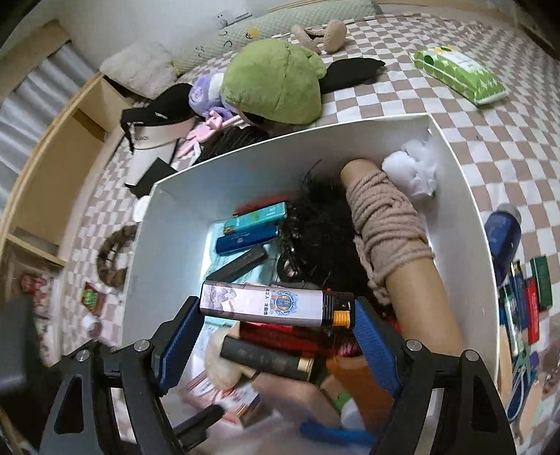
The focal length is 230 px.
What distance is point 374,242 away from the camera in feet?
0.507

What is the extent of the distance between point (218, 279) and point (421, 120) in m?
0.252

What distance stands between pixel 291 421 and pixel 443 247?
20.5 centimetres

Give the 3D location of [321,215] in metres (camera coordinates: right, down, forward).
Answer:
(0.040, -0.012, 0.214)

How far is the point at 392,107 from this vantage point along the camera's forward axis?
302 mm

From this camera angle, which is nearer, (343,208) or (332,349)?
(332,349)

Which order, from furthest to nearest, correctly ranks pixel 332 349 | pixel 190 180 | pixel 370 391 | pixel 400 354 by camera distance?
pixel 190 180 > pixel 332 349 > pixel 370 391 > pixel 400 354

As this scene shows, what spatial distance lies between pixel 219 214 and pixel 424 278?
10.46 inches

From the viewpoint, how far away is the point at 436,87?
0.933 feet

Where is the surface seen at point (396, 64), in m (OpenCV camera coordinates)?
(0.252, -0.360, 0.346)

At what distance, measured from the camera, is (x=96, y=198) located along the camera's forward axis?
0.554 m

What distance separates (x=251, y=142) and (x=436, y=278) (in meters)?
0.337

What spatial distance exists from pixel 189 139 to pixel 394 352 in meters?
0.558

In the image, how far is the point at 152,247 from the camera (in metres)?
0.234

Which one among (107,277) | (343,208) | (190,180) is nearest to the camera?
(343,208)

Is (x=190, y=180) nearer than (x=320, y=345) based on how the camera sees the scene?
No

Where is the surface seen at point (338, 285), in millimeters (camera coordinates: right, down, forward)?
(47, 46, 173)

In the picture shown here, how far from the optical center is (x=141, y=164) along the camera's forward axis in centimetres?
43.9

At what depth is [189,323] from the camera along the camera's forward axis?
9.1 cm

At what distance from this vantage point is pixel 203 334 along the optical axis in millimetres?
244

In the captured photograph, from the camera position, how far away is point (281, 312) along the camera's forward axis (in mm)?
103

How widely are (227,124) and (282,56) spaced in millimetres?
200

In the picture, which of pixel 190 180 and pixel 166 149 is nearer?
pixel 190 180
